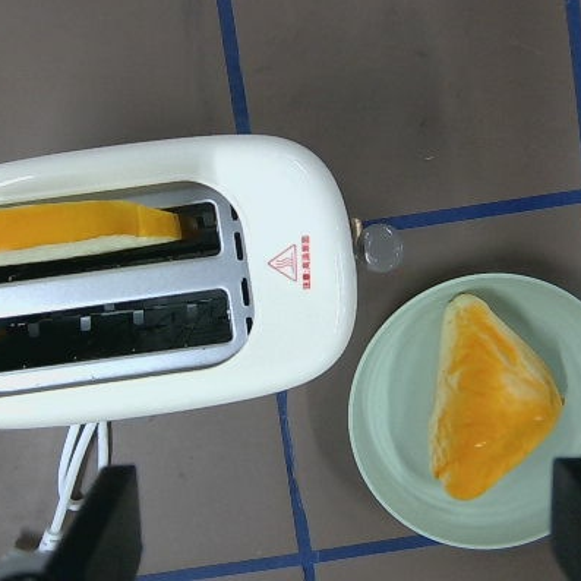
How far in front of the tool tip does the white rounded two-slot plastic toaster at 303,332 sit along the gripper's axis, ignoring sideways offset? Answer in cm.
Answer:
15.9
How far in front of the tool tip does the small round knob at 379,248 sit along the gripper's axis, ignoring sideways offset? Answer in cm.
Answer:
18.3
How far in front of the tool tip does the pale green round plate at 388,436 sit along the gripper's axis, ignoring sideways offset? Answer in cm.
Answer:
32.0
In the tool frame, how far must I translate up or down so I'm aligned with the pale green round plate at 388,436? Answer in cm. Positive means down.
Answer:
12.8
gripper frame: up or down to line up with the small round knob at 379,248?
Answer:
up
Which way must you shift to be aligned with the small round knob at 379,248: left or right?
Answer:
right
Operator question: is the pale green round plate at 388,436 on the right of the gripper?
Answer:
Yes.
